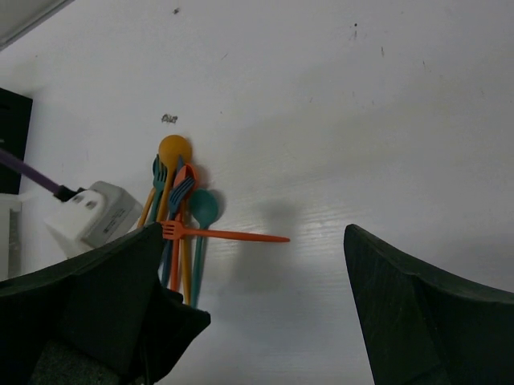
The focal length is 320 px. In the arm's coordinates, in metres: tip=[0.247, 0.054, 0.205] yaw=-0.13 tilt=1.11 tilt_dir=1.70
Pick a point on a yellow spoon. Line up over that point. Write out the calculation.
Yellow spoon: pixel (173, 146)
Going straight down, the gripper lands at: (345, 239)
Error right in the image ≈ -0.204 m
Error up in the image ≈ 0.118 m
Image right, in the arm's axes = (cos(yaw), sin(yaw)) = (cos(-0.13), sin(-0.13)) = (0.992, -0.130)
Image up, in the arm's axes = (-sin(yaw), cos(yaw)) = (0.130, 0.992)
Move = error right × image right + error up × image up = -0.204 × (0.992, -0.130) + 0.118 × (0.130, 0.992) = (-0.187, 0.144) m
Goal = tip + move = (0.247, 0.054) + (-0.187, 0.144) = (0.060, 0.198) m
Length of the move = √((-0.187)² + 0.144²) = 0.236 m
Already lined up (within 0.02 m)? 0.236 ≥ 0.02, so no
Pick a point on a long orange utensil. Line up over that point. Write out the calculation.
Long orange utensil: pixel (173, 230)
Going straight down, the gripper lands at: (345, 239)
Error right in the image ≈ -0.201 m
Error up in the image ≈ 0.012 m
Image right, in the arm's axes = (cos(yaw), sin(yaw)) = (cos(-0.13), sin(-0.13)) = (0.992, -0.130)
Image up, in the arm's axes = (-sin(yaw), cos(yaw)) = (0.130, 0.992)
Move = error right × image right + error up × image up = -0.201 × (0.992, -0.130) + 0.012 × (0.130, 0.992) = (-0.198, 0.038) m
Goal = tip + move = (0.247, 0.054) + (-0.198, 0.038) = (0.049, 0.092) m
Length of the move = √((-0.198)² + 0.038²) = 0.202 m
Already lined up (within 0.02 m)? 0.202 ≥ 0.02, so no
